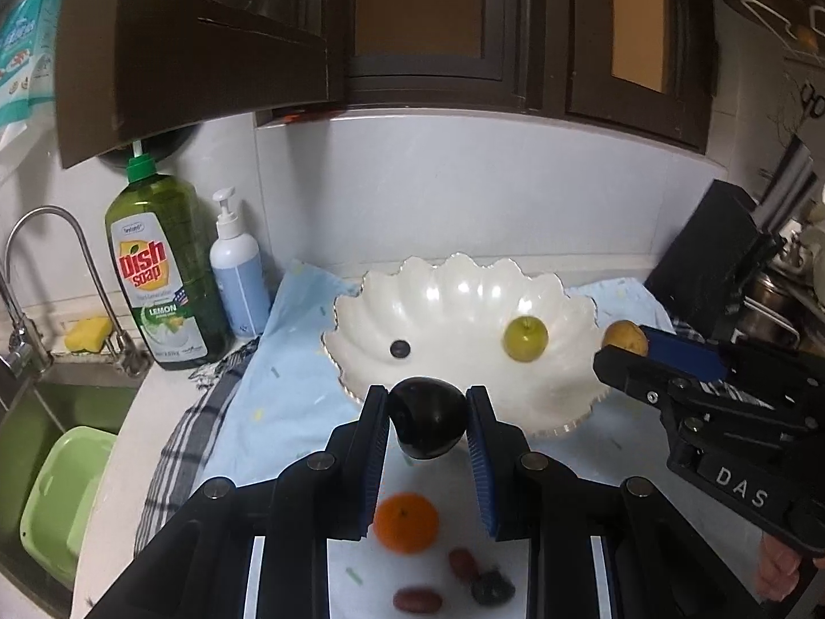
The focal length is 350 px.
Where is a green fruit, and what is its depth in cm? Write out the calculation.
Position in the image: (527, 334)
Edge pixels: (525, 316), (525, 362)
Span in pixels = 362 - 316 = 46 px
Physical span ≈ 4.8 cm
Distance = focal length * physical span / span in pixels = 350 * 4.8 / 46 = 36.5 cm
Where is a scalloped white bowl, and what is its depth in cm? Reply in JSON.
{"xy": [451, 311], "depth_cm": 43.2}
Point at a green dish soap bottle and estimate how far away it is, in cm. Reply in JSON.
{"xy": [159, 249], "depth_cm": 26.9}
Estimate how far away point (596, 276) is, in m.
0.499
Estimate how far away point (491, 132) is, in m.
0.376
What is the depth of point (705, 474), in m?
0.070
